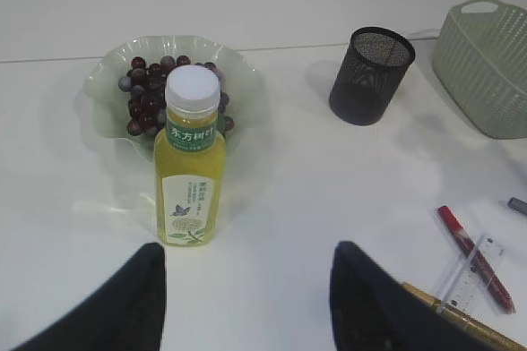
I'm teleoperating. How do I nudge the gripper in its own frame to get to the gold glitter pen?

Right by 22.0 centimeters, down by 23.7 centimeters, forward by 25.0 centimeters.

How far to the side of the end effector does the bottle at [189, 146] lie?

Left by 4.5 centimeters.

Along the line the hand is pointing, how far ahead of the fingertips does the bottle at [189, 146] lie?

22.7 centimeters.

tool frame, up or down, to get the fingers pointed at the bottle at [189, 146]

Down.

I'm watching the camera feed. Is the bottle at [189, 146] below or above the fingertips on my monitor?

Above.

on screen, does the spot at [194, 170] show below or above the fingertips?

Above.

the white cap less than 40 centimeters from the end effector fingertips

Yes.

